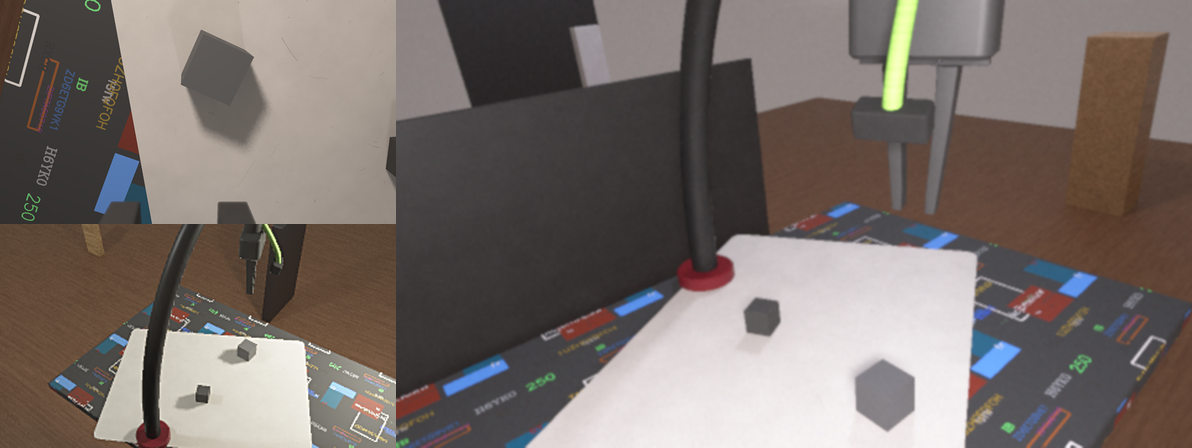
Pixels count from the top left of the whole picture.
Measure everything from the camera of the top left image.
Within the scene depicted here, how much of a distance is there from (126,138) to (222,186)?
0.108 meters

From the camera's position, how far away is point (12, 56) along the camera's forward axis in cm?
30.4

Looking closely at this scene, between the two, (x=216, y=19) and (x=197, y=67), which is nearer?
(x=197, y=67)

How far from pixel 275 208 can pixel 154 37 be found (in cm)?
21.3

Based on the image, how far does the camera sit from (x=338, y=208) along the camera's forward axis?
1.194 feet

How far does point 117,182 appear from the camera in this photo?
0.346 metres

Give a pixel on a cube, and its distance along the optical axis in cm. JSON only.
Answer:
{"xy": [215, 67], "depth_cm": 27.0}

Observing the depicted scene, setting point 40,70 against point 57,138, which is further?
point 57,138

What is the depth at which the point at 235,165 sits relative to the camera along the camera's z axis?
1.130ft

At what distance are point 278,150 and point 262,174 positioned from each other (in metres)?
0.030

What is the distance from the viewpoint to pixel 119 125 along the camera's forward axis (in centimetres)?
32.7

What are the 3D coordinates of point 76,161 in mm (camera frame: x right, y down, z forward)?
(-119, 49, 337)

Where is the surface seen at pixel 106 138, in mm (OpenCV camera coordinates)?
(-88, 26, 331)

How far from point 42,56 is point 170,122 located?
0.128 m

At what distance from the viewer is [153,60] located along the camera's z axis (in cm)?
31.0

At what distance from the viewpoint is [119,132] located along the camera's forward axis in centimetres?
33.0

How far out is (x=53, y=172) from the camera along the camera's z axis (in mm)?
340

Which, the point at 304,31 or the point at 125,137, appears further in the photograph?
the point at 125,137
